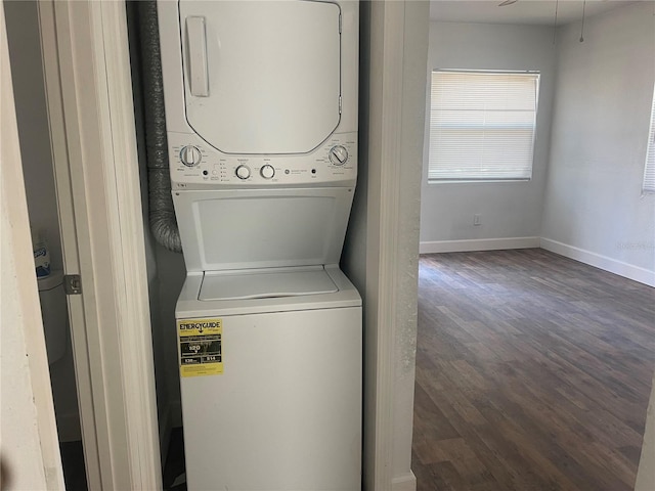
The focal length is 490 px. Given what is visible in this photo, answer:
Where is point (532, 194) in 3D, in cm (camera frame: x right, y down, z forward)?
(243, -60, 577)

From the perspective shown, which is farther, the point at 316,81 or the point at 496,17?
the point at 496,17

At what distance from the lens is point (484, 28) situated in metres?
5.23

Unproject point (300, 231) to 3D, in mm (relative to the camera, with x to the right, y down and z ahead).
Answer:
(-101, -51, 1816)

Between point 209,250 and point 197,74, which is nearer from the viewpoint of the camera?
point 197,74

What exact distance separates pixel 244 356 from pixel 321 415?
1.16ft

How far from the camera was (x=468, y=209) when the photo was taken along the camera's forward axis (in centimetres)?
564

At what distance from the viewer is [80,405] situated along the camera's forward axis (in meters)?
1.39

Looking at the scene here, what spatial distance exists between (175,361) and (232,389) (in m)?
0.69

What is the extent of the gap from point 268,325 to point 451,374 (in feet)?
5.22

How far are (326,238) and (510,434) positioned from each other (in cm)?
128

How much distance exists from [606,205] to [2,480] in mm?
5456

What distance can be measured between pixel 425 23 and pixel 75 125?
3.34 ft

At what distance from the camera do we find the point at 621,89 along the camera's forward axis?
4.62 metres

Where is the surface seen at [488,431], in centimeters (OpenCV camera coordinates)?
(75, 86, 226)

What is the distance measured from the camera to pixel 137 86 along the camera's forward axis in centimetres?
179

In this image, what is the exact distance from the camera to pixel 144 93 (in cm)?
177

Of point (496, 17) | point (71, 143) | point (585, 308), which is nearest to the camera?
point (71, 143)

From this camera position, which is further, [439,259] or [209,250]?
[439,259]

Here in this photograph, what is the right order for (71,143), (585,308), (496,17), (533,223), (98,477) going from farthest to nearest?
(533,223)
(496,17)
(585,308)
(98,477)
(71,143)

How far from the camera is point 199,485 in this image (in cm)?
165

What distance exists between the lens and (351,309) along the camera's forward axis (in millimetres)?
1629

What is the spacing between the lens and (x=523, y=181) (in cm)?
572
